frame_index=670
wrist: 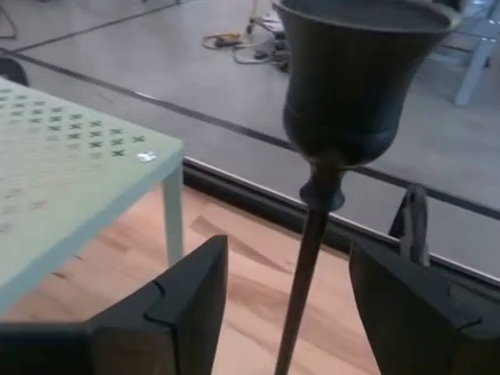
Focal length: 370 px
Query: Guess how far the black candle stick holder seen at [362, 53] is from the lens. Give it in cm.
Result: 6.0
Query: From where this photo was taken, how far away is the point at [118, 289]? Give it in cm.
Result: 28.9
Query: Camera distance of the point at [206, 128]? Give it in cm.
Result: 209.6
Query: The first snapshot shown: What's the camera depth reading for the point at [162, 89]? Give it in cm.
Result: 247.1
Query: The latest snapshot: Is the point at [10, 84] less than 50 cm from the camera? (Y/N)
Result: Y
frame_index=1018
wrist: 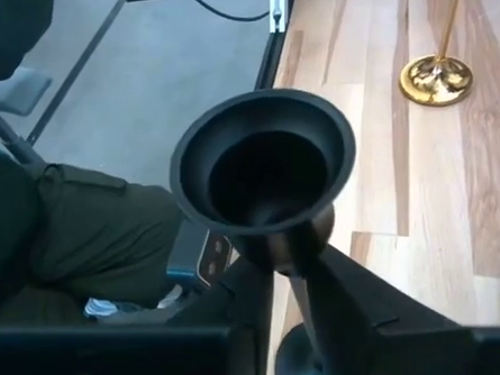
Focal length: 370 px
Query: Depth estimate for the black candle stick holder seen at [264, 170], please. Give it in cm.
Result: 9.4
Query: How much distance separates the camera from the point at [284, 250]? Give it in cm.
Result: 7.5
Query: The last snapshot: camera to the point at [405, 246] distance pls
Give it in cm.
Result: 28.2
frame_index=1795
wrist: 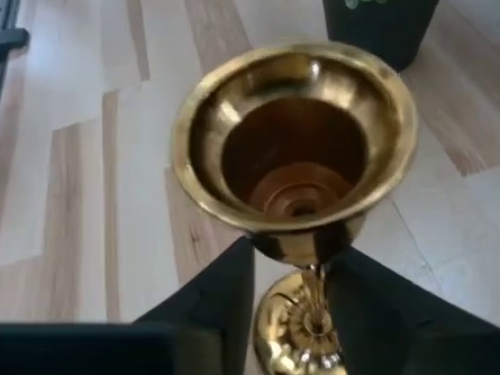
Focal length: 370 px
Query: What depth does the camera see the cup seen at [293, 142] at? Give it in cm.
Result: 7.1
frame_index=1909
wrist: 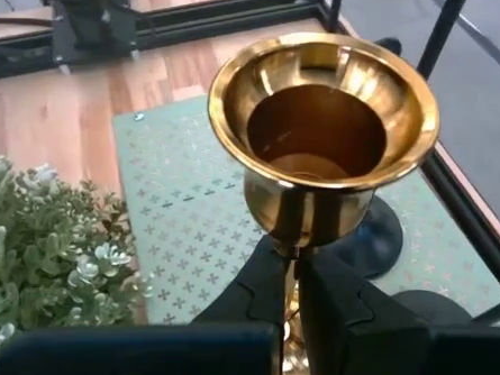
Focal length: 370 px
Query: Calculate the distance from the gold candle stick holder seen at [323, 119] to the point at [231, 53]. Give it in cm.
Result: 52.2
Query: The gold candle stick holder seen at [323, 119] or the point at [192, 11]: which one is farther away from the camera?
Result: point at [192, 11]
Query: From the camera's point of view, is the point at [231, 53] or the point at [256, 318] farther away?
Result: point at [231, 53]
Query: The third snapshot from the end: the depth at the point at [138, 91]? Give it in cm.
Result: 186.3
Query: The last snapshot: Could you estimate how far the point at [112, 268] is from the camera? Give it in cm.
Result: 20.3
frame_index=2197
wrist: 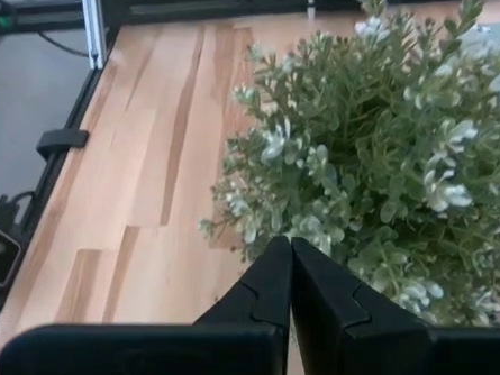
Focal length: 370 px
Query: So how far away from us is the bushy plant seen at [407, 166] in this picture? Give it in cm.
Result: 13.6
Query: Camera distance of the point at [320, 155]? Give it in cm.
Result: 16.7
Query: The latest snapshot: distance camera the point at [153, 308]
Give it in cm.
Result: 32.1
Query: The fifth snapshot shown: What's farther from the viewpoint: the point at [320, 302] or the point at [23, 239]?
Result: point at [23, 239]
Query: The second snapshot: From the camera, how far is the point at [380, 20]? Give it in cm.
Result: 42.7
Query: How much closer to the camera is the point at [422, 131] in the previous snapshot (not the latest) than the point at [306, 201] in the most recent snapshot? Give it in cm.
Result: 8.8
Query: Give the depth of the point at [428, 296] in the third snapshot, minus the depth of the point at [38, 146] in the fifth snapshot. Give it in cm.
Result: -38.2
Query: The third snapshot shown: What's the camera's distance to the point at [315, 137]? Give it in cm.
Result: 6.9
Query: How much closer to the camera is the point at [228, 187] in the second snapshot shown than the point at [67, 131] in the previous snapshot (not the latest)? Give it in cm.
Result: 40.4
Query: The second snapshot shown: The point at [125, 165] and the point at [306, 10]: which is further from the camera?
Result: point at [125, 165]
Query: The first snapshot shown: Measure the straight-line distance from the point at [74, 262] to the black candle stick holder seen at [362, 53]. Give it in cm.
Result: 30.9
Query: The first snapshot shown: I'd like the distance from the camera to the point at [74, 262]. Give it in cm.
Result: 30.7
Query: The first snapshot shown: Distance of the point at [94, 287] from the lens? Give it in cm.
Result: 28.9
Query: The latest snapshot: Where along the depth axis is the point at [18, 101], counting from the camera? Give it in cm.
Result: 191.9
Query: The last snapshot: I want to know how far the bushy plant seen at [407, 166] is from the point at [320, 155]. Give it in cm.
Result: 4.1
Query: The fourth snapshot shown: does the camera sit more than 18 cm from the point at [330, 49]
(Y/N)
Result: N
